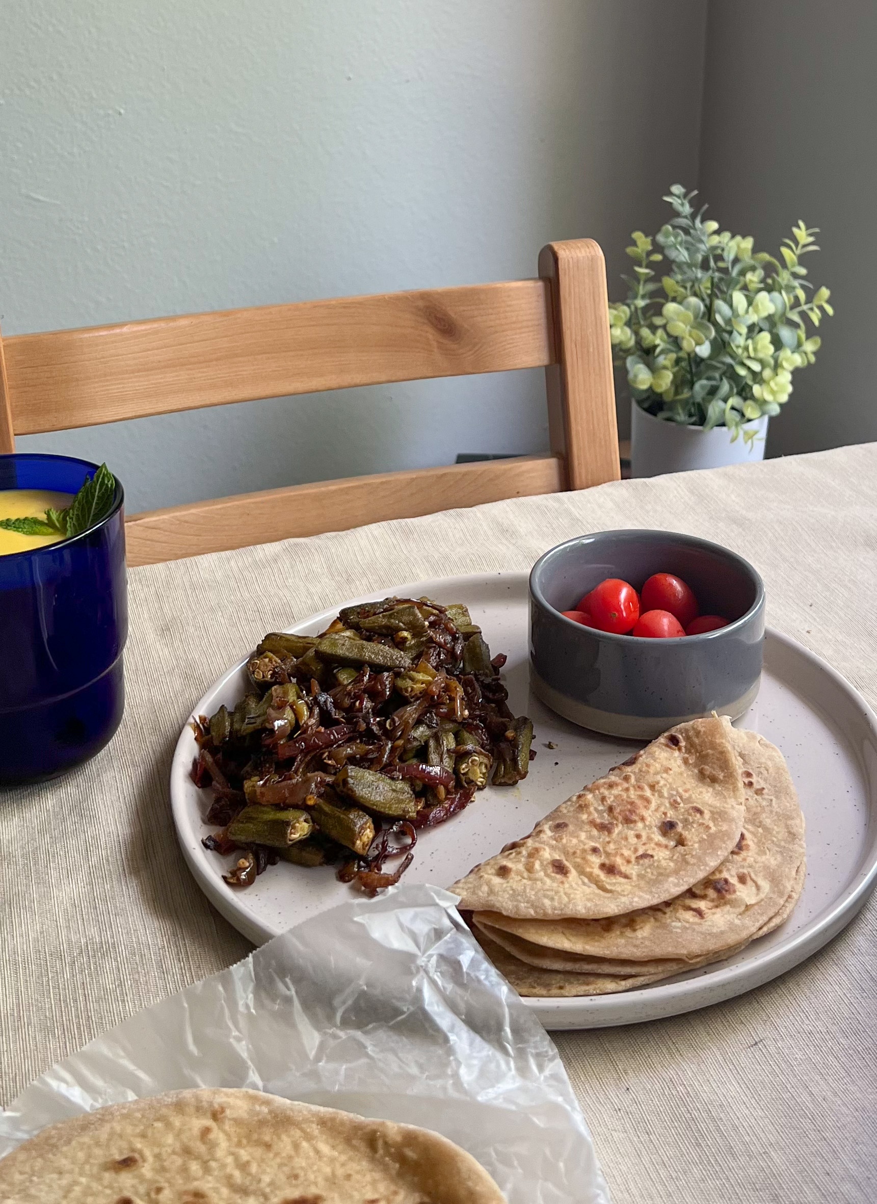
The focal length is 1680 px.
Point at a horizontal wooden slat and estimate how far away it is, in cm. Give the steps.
Location: (331, 506)
Endpoints: (129, 538), (558, 470)
Span in pixels = sqrt((558 - 129)**2 + (538 - 470)**2) = 434 px
Real span ~ 25.2 cm
Depth = focal length * real span / span in pixels = 1680 * 25.2 / 434 = 97.5 cm
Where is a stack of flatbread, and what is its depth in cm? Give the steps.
Location: (646, 868)
Endpoints: (487, 952), (793, 789)
Span in pixels = sqrt((793 - 487)**2 + (952 - 789)**2) = 347 px
Real span ~ 13.0 cm
Depth = focal length * real span / span in pixels = 1680 * 13.0 / 347 = 62.9 cm
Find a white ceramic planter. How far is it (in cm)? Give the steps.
Location: (688, 446)
Endpoints: (631, 444), (764, 444)
Span in pixels = 764 - 631 = 133 px
Real span ~ 10.6 cm
Depth = focal length * real span / span in pixels = 1680 * 10.6 / 133 = 133.9 cm
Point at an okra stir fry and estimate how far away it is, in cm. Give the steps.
Location: (357, 742)
Endpoints: (204, 840), (504, 660)
Span in pixels = sqrt((504 - 204)**2 + (840 - 660)**2) = 350 px
Real span ~ 14.7 cm
Depth = focal length * real span / span in pixels = 1680 * 14.7 / 350 = 70.6 cm
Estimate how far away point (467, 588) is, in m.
0.837
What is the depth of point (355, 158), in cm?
143.9
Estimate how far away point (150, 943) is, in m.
0.635
